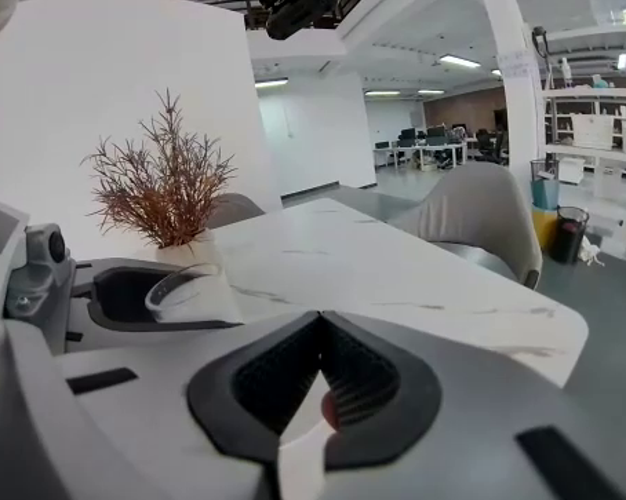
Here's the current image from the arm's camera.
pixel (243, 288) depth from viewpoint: 323 mm.
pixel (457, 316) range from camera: 183 mm.
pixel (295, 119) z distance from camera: 3718 mm.
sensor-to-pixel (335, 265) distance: 319 mm.
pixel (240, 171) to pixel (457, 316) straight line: 1377 mm.
